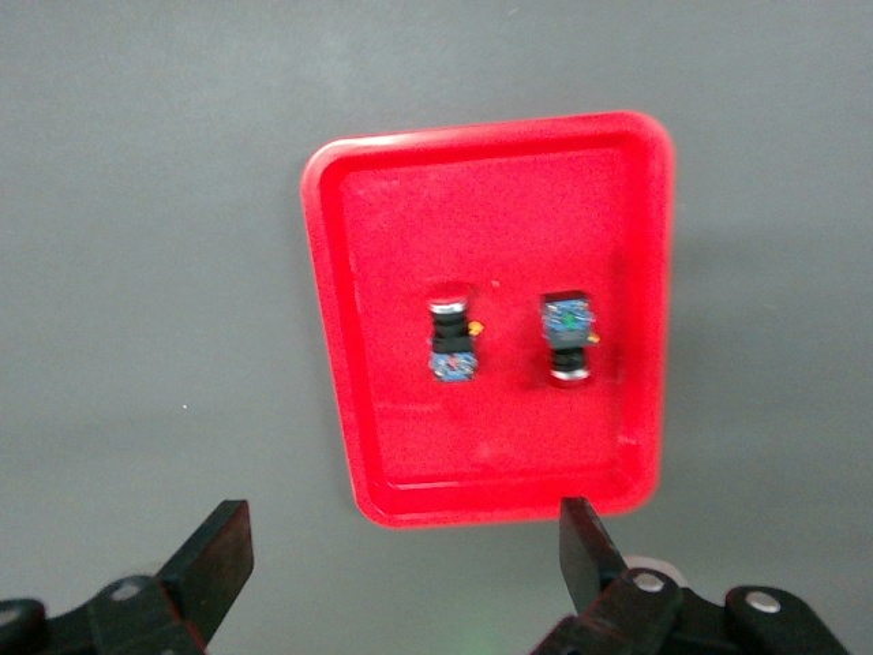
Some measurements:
(1) left/right + up/down from the gripper axis to the red tray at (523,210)
Options: left by 7.4 cm / up by 13.5 cm | right by 7.4 cm / down by 13.5 cm | right by 7.4 cm / up by 13.5 cm | left by 7.4 cm / down by 13.5 cm
Solution: right by 7.4 cm / up by 13.5 cm
(2) How much more must the gripper move forward for its fingers to be level with the red tray?
Options: 15.1 cm | 25.8 cm
Solution: 25.8 cm
